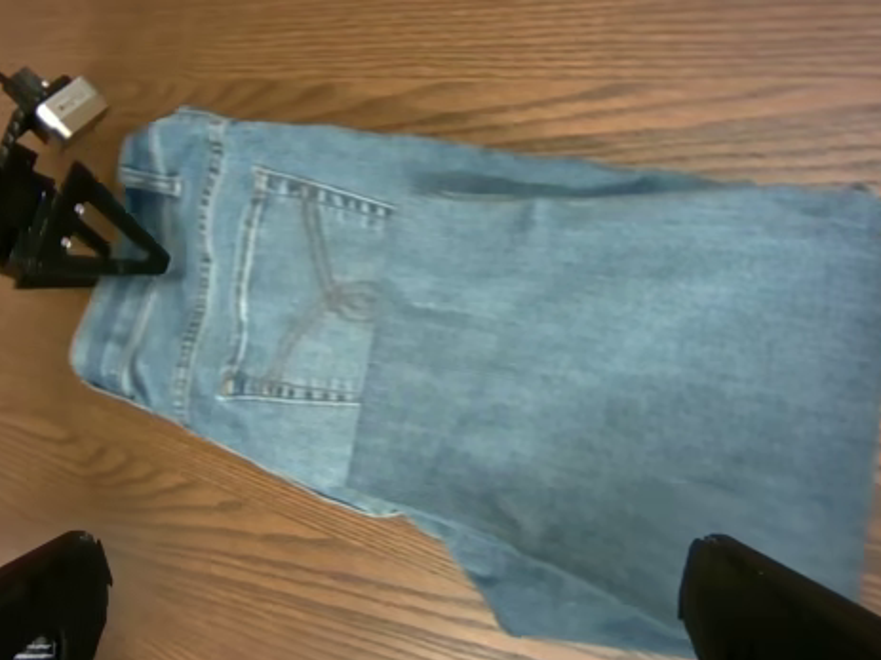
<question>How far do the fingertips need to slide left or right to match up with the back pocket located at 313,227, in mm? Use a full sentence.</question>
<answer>Compared with the fingertips, the back pocket located at 313,227 sits off to the side by 53 millimetres left.</answer>
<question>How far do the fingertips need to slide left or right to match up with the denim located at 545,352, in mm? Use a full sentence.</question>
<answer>Compared with the fingertips, the denim located at 545,352 sits off to the side by 75 millimetres right.</answer>
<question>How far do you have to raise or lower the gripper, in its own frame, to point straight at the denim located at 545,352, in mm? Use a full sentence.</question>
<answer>The up/down offset of the denim located at 545,352 from the tool axis, in the gripper's own frame, is 65 millimetres down.</answer>
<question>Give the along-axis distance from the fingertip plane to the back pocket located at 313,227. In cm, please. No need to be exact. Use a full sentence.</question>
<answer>The forward distance from the fingertips along the approach axis to the back pocket located at 313,227 is 31 centimetres.</answer>
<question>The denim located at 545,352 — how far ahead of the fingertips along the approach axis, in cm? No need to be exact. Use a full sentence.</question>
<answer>Projected onto the approach axis, the distance from the fingertips to the denim located at 545,352 comes to 21 centimetres.</answer>
